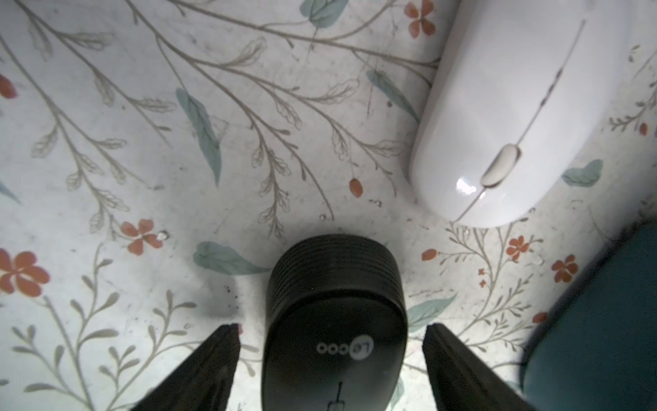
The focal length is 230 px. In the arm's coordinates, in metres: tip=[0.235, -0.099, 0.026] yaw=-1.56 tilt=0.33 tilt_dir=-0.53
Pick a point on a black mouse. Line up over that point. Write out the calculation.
Black mouse: pixel (334, 341)
Going straight down, the gripper lands at: (328, 335)
Gap right in the image ≈ 0.000 m
Gap up in the image ≈ 0.009 m (measured parallel to the ground, though from here the point appears below the landing spot)
Image right, in the arm's axes = (cos(yaw), sin(yaw)) = (cos(-1.56), sin(-1.56)) = (0.011, -1.000)
Image up, in the arm's axes = (-sin(yaw), cos(yaw)) = (1.000, 0.011)
Move = gap right · image right + gap up · image up = 0.000 · (0.011, -1.000) + 0.009 · (1.000, 0.011) = (0.009, 0.000) m
Target = tip + move = (0.235, -0.099) + (0.009, 0.000) = (0.244, -0.099) m
Distance to move = √(0.009² + 0.000²) = 0.009 m
Lined up before moving (within 0.02 m)? 0.009 < 0.02, so yes
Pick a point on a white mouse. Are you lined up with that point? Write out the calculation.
White mouse: pixel (512, 117)
Going straight down, the gripper lands at: (328, 335)
Gap right in the image ≈ 0.062 m
Gap up in the image ≈ 0.079 m
Image right, in the arm's axes = (cos(yaw), sin(yaw)) = (cos(-1.56), sin(-1.56)) = (0.011, -1.000)
Image up, in the arm's axes = (-sin(yaw), cos(yaw)) = (1.000, 0.011)
Move = gap right · image right + gap up · image up = 0.062 · (0.011, -1.000) + 0.079 · (1.000, 0.011) = (0.080, -0.061) m
Target = tip + move = (0.235, -0.099) + (0.080, -0.061) = (0.315, -0.160) m
Distance to move = √(0.080² + (-0.061)²) = 0.101 m
Lined up (within 0.02 m)? 0.101 ≥ 0.02, so no
